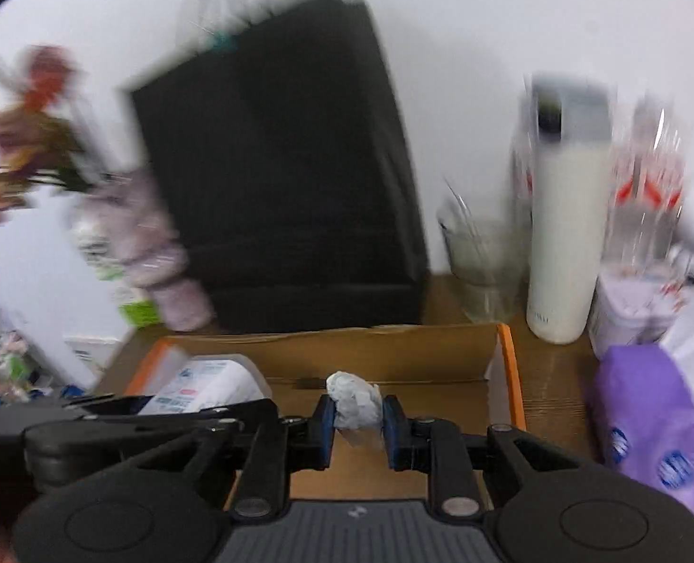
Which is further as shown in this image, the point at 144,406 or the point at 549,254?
the point at 549,254

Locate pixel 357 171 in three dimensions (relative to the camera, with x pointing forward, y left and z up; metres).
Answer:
(0.261, -0.008, 0.084)

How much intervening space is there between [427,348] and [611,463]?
0.17 metres

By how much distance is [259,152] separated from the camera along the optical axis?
10.96 inches

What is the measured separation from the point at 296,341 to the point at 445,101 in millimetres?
268

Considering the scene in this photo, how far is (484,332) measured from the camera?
0.24 metres

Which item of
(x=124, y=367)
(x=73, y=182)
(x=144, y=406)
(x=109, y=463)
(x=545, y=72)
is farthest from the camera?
(x=124, y=367)

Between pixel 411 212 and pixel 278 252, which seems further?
pixel 278 252

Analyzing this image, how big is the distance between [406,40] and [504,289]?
0.25 m

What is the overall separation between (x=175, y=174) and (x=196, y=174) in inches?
1.08

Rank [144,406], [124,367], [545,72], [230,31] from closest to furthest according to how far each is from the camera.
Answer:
[144,406]
[230,31]
[545,72]
[124,367]

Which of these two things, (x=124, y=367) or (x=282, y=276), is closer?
(x=282, y=276)

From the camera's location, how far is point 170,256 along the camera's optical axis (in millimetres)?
393

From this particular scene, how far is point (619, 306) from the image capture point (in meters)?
0.23

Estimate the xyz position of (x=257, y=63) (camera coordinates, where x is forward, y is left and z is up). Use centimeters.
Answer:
(23.2, 7.0, 17.2)

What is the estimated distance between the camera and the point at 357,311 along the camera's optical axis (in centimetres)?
35.1

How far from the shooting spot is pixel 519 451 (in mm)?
70

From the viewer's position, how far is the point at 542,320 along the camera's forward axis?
28.8cm

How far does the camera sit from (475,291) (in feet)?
1.02

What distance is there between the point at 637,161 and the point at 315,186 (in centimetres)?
30.9

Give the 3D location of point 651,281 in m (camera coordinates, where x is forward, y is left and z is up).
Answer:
(0.233, -0.275, 0.010)

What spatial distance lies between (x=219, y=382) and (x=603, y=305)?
0.982ft

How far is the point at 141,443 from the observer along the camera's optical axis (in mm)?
98
